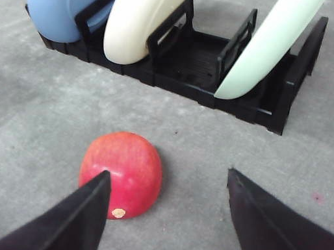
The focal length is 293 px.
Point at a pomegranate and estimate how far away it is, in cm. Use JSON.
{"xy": [125, 169], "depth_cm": 24.6}
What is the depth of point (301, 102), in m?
0.35
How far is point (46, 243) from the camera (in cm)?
7.3
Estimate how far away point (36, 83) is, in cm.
44.2
